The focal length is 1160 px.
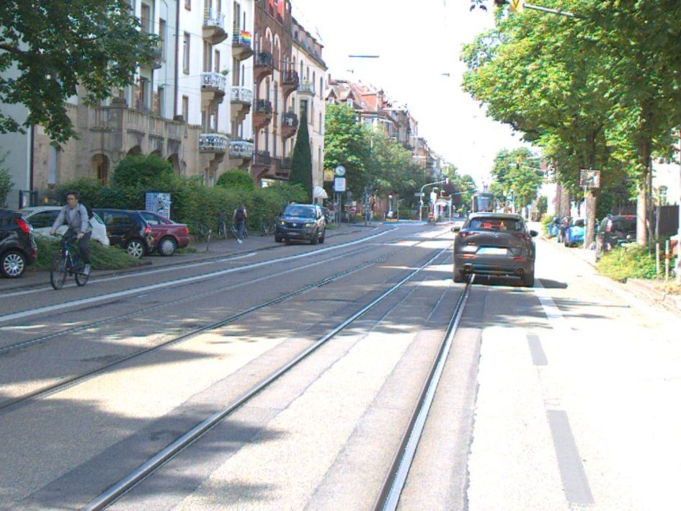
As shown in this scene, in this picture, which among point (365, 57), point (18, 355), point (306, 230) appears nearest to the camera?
point (18, 355)

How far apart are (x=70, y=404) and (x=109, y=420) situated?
2.16 feet

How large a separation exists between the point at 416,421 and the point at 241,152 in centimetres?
7116

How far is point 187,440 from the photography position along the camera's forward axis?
25.2 ft

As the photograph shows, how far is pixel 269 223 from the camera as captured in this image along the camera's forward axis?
6014 centimetres

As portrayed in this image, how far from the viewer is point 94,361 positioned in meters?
11.2

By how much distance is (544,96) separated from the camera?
57.3 metres

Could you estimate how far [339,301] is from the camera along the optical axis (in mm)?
19457

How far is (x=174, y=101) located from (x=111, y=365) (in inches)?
2123

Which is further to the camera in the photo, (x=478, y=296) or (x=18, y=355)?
(x=478, y=296)

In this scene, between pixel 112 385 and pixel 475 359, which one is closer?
pixel 112 385

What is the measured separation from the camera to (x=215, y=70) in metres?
74.2

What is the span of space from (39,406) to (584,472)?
13.1ft

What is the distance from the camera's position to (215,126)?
244 feet

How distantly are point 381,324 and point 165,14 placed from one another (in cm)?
4893

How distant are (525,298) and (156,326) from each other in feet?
29.9

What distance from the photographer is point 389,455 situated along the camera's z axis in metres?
7.37

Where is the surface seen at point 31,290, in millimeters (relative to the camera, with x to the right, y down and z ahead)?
(-5818, 620, 21677)

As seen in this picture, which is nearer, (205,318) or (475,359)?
(475,359)

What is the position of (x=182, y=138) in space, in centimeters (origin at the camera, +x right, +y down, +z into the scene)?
(-800, -561, 5838)

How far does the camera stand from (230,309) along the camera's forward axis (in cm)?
1734

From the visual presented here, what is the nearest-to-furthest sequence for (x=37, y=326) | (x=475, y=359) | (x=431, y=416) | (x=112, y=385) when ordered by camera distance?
1. (x=431, y=416)
2. (x=112, y=385)
3. (x=475, y=359)
4. (x=37, y=326)

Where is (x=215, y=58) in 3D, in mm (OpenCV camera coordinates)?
(-8016, -12059, 74239)
